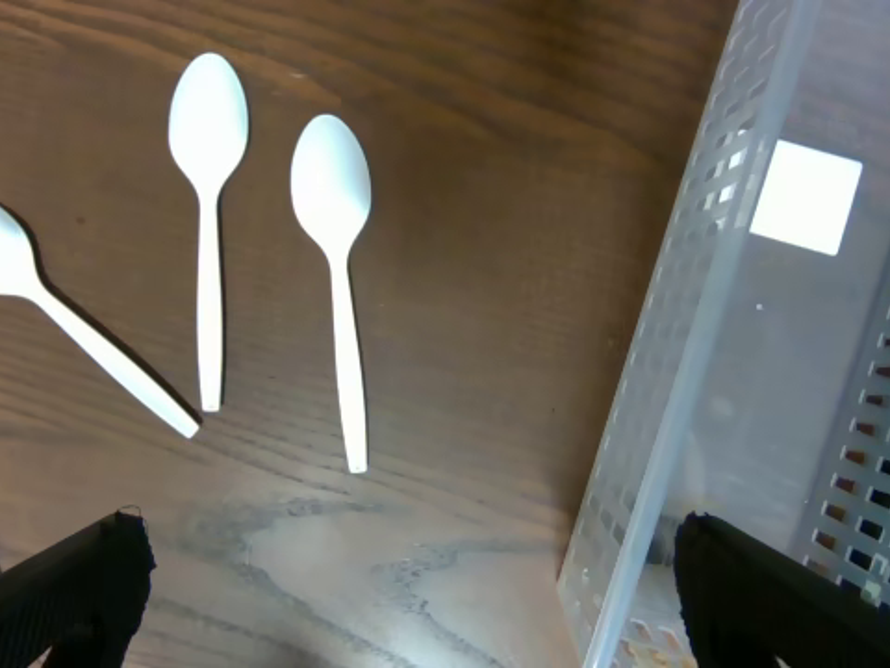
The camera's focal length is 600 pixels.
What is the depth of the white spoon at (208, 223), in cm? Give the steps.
Real size ≈ 16.8 cm
Edge pixels: (208, 54), (208, 411)
Size in pixels = 411 − 54 = 357 px
Distance = focal length × real size ÷ size in pixels = 600 × 16.8 ÷ 357 = 28.2 cm
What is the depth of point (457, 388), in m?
0.287
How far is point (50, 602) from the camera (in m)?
0.072
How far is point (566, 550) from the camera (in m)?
0.289
